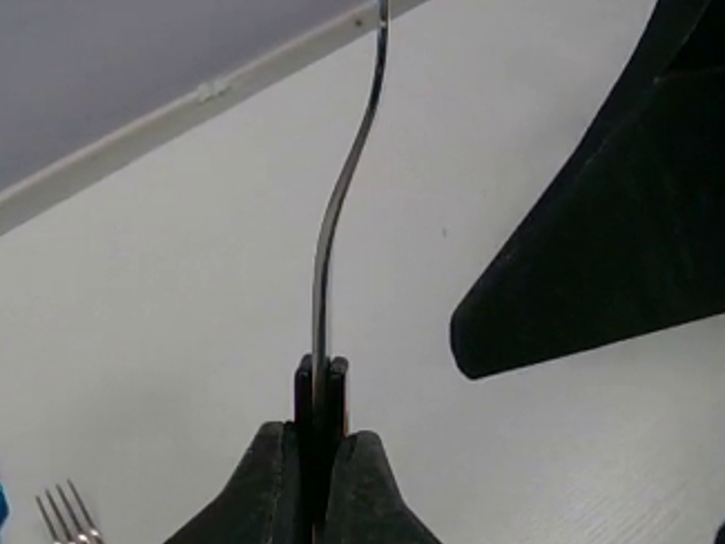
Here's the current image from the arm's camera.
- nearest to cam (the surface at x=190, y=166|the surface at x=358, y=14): surface at x=190, y=166
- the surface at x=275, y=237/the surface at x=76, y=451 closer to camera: surface at x=76, y=451
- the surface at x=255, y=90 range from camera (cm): 69.1
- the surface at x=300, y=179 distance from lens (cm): 63.0
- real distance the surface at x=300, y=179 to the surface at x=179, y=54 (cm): 13.5
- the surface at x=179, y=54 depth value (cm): 65.9
